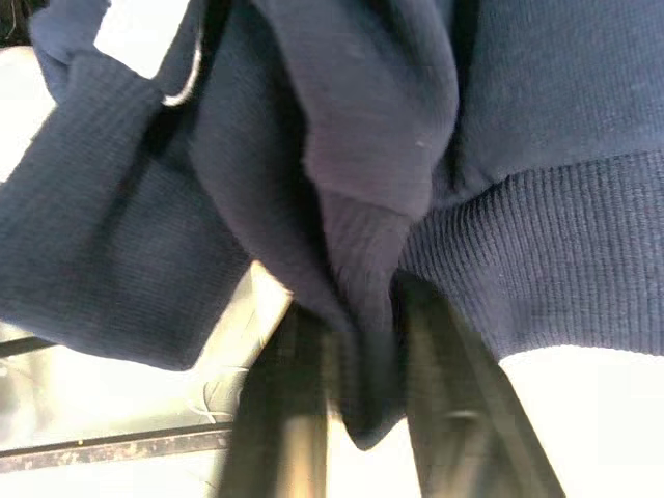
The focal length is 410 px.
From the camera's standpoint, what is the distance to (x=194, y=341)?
0.081 meters

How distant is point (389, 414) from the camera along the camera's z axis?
0.243ft

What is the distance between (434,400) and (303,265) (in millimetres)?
30

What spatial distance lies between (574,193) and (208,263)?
0.075 m

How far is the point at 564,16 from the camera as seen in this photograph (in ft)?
0.248

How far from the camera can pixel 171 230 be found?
7.8 cm

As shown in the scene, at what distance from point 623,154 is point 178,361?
3.74 inches

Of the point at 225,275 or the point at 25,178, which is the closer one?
the point at 25,178

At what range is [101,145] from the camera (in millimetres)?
69

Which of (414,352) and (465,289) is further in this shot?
(465,289)

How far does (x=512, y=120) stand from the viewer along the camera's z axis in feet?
0.266

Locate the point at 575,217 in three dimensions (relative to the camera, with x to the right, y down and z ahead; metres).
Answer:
(0.051, -0.006, 0.084)

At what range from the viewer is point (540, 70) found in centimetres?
7.7

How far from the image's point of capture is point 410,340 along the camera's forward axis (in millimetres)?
67

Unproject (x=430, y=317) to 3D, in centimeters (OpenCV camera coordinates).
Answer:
(1.7, 1.2, 6.8)

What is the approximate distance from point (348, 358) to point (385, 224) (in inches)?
0.95

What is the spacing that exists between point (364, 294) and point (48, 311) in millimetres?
50

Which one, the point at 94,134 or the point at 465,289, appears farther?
the point at 465,289

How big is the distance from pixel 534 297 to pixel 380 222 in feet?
0.162

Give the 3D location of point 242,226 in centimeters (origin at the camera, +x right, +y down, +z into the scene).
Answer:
(-1.5, -0.4, 7.1)

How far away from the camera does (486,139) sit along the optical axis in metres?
0.084
